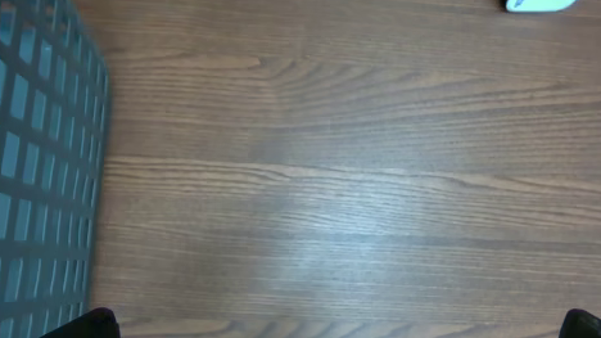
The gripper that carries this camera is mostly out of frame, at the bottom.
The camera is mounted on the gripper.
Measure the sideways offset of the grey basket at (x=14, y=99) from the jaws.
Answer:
19.0 cm left.
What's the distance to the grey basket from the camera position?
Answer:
24.7 cm.
